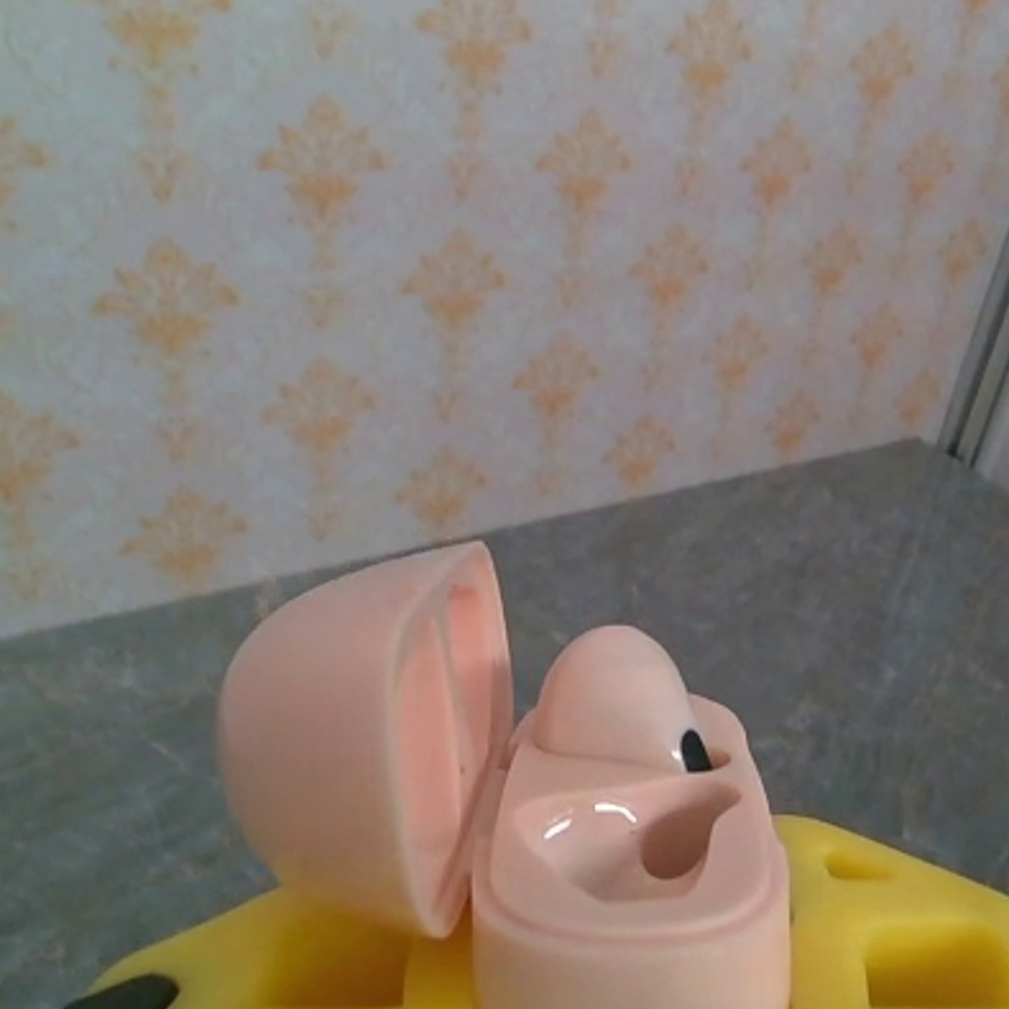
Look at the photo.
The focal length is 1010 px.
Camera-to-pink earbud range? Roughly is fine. Maybe 8 centimetres.
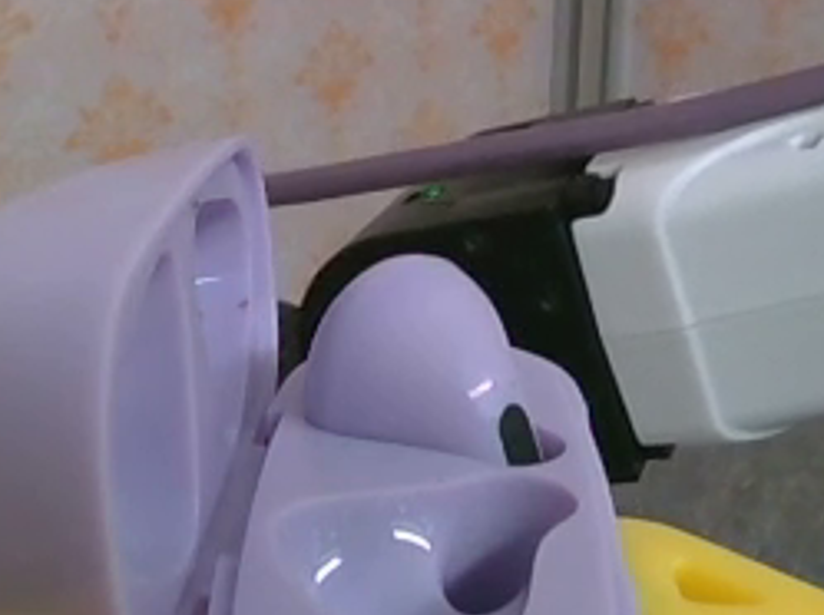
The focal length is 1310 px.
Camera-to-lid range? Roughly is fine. Maybe 5 centimetres.
